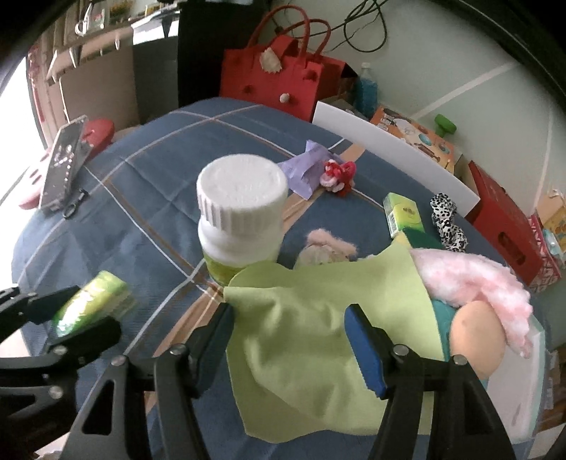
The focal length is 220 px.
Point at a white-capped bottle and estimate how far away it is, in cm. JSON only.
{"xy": [240, 219], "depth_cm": 10.3}
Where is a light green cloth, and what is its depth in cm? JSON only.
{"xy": [304, 318], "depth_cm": 11.8}
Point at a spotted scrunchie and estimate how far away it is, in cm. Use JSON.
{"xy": [447, 222], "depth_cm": 23.7}
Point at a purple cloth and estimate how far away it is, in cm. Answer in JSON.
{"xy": [308, 170], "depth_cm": 24.4}
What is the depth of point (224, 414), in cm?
12.0
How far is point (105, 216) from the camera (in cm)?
18.5
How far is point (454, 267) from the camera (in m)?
0.099
